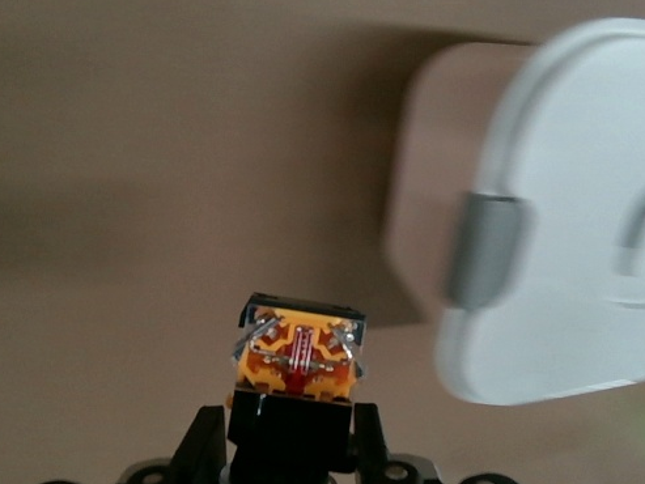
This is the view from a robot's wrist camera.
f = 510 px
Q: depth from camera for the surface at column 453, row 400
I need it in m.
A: 0.555 metres
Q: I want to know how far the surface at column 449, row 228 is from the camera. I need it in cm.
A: 27.1 centimetres
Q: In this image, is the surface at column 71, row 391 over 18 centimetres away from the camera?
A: Yes
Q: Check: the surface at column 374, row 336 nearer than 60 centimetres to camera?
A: Yes
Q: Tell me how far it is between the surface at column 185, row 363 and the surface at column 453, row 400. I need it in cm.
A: 30.1 centimetres
